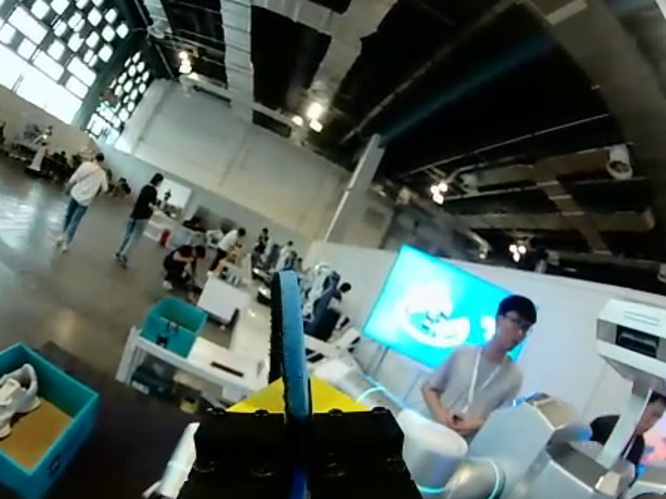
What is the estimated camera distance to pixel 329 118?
680.8 cm

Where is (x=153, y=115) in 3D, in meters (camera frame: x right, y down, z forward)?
(-4.845, -3.800, 7.106)

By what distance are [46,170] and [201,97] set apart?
4.662 meters

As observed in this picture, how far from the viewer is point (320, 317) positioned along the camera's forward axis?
4.220m

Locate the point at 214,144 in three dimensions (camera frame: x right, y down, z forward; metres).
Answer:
(-3.010, -2.752, 7.439)

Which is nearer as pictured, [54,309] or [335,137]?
[54,309]

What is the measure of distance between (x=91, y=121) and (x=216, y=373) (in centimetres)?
817.3

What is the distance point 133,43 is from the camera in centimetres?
588.2

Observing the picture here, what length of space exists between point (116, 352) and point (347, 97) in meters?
5.777

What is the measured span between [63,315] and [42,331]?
0.442m

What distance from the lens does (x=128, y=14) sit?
4728mm

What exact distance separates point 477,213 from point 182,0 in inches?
298.14

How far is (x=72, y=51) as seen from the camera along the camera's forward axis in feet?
13.602

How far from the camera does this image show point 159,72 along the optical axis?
7.010 metres

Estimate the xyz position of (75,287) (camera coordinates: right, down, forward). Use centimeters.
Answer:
(-293.5, 42.1, 269.6)

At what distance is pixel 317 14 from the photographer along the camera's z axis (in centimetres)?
338.1

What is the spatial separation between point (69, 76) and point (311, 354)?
8018 mm

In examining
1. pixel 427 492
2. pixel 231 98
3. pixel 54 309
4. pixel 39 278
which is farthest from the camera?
pixel 231 98

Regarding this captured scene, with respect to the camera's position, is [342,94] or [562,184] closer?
[562,184]

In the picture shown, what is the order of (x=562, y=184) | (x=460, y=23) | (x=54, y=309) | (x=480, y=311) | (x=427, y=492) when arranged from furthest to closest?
(x=562, y=184) > (x=460, y=23) > (x=54, y=309) > (x=480, y=311) > (x=427, y=492)

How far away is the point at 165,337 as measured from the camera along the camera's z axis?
1425 mm

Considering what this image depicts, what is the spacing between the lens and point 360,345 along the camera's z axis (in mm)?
4570

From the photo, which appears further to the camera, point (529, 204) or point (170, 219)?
point (170, 219)
